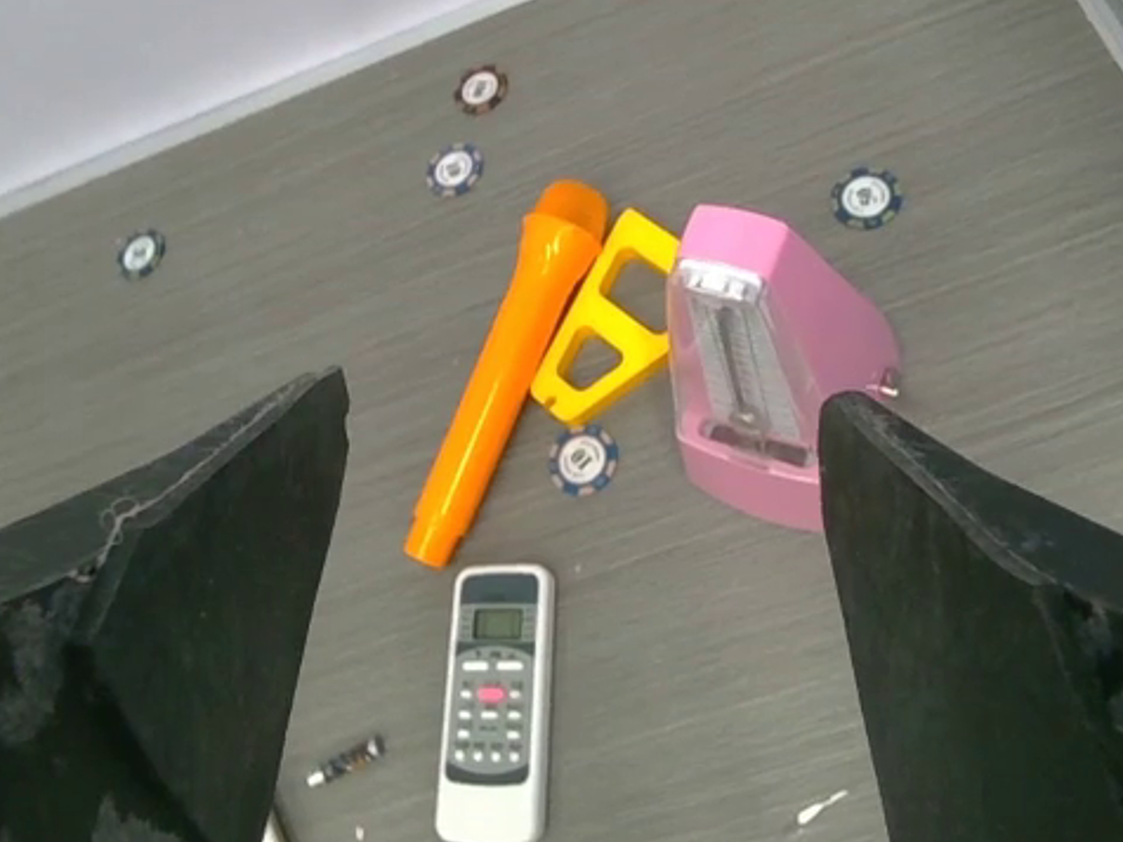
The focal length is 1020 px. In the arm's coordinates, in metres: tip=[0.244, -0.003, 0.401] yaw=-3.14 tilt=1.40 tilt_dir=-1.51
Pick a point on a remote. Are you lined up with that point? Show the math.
Remote: pixel (491, 746)
Spot straight below the gripper: (862, 715)
Offset right in the image ≈ -0.180 m
Offset up in the image ≈ -0.012 m
Image right, in the arm's axes = (cos(yaw), sin(yaw)) = (cos(-3.14), sin(-3.14)) = (-1.000, -0.002)
Image up, in the arm's axes = (-sin(yaw), cos(yaw)) = (0.002, -1.000)
Move = offset right * image right + offset up * image up = -0.180 * (-1.000, -0.002) + (-0.012) * (0.002, -1.000) = (0.180, 0.012) m
Target = tip + move = (0.244, -0.003) + (0.180, 0.012) = (0.424, 0.009) m
Length of the move = sqrt(0.180^2 + 0.012^2) = 0.180 m
Lined up (within 0.02 m)? 0.180 >= 0.02, so no
